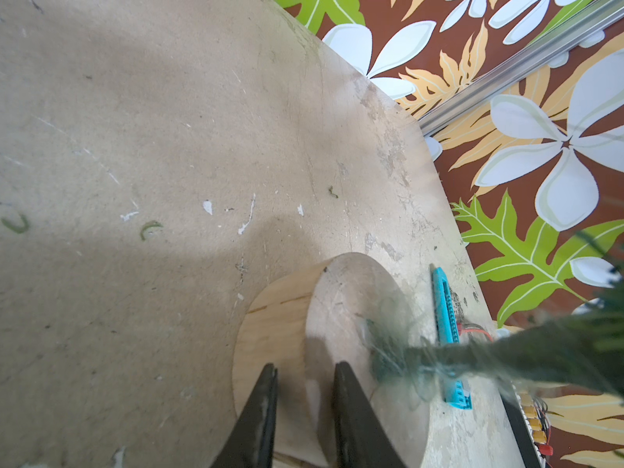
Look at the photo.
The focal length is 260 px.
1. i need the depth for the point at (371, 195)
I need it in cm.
The point at (371, 195) sits about 28.5 cm away.
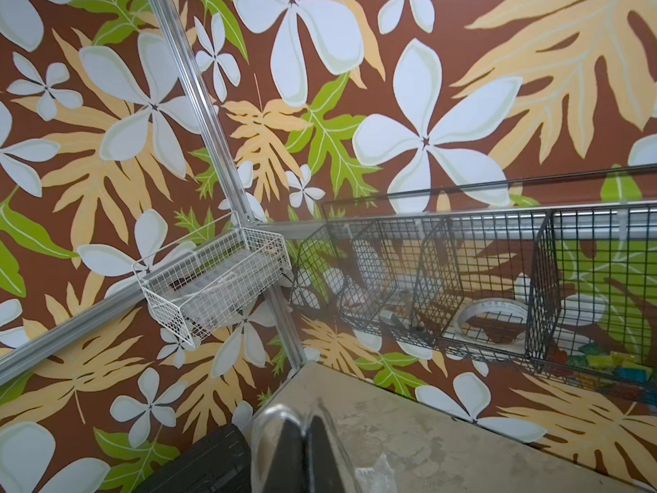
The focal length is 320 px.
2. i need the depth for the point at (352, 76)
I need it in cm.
The point at (352, 76) sits about 47.1 cm away.
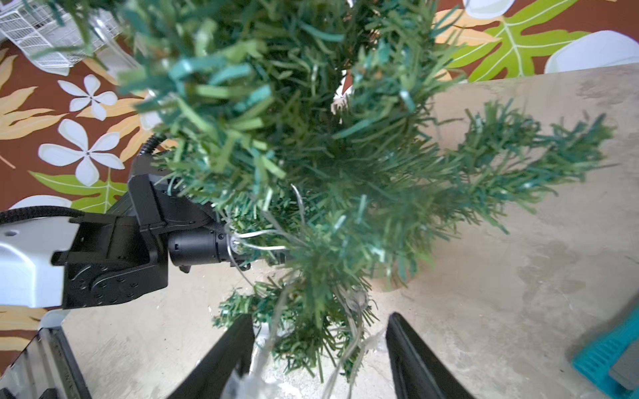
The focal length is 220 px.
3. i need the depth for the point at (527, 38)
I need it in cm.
The point at (527, 38) sits about 35.7 cm away.
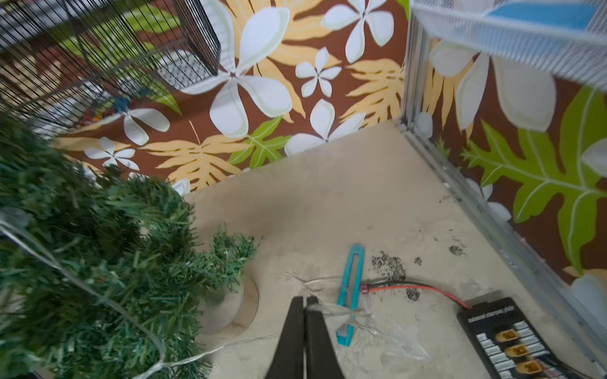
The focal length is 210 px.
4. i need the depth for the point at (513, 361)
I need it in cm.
The point at (513, 361) sits about 23.8 cm away.
